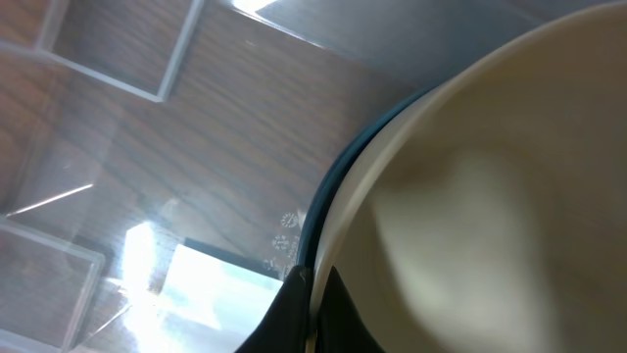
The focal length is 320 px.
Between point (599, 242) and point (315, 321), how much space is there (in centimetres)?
13.9

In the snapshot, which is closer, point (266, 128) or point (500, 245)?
point (500, 245)

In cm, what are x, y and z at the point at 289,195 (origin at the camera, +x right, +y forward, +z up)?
(-1.3, 19.4, -1.2)

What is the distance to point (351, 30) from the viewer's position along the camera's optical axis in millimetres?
189

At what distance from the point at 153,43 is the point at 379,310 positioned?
187 millimetres

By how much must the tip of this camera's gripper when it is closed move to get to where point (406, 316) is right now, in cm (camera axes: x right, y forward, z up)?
(4.0, 3.8, -2.4)

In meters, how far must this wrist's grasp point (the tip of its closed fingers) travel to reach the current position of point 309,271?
0.008

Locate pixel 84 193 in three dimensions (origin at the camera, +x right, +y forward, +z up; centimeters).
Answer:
(-13.7, 19.1, -1.1)

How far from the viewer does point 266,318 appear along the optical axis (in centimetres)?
6.7

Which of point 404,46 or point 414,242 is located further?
point 404,46

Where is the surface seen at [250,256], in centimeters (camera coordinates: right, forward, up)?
(-3.7, 19.7, -5.0)

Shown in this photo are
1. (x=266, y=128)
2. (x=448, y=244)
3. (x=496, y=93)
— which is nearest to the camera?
(x=496, y=93)

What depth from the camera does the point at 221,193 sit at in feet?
0.634

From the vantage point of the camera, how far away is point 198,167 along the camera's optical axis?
7.55 inches

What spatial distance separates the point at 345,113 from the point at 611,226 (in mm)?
136

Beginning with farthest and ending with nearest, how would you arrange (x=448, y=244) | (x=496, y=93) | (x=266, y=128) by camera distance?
(x=266, y=128) > (x=448, y=244) > (x=496, y=93)

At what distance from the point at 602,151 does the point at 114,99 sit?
0.243 metres

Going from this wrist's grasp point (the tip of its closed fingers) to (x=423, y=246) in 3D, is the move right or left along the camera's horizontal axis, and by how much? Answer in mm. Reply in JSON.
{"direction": "right", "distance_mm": 48}

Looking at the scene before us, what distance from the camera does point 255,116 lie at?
0.190m

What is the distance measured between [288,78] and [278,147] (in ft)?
0.135

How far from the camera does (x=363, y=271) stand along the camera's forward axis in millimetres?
126

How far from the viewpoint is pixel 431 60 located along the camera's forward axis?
0.192 meters

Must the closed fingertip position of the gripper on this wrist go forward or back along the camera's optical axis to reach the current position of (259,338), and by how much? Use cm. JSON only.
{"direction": "back", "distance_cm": 3.5}

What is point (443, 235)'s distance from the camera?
134 mm

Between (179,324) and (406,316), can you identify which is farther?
(179,324)

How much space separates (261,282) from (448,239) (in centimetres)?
11.7

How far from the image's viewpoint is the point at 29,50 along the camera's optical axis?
184mm
